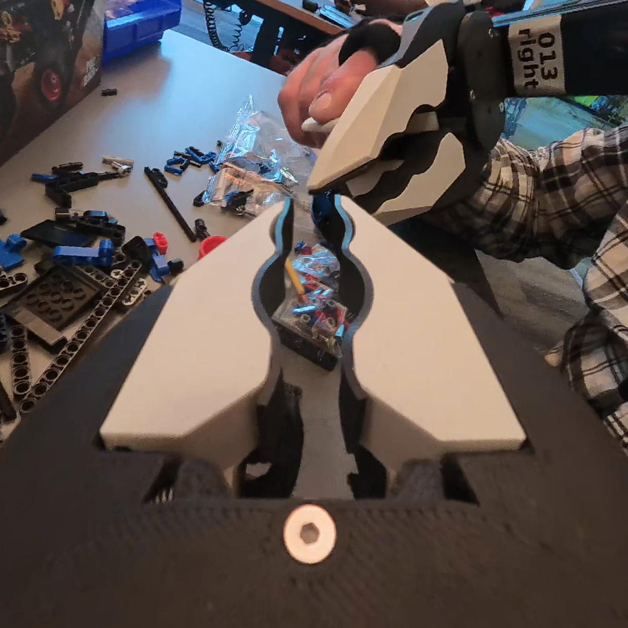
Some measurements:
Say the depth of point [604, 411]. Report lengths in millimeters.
I'd estimate 294 millimeters.
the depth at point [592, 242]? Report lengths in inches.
15.7 inches, roughly.
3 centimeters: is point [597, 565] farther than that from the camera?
yes
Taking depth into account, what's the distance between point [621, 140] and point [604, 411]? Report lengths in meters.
Around 0.235 meters.
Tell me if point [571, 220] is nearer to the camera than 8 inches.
no
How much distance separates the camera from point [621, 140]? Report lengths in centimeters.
I'd say 34.5 centimeters.
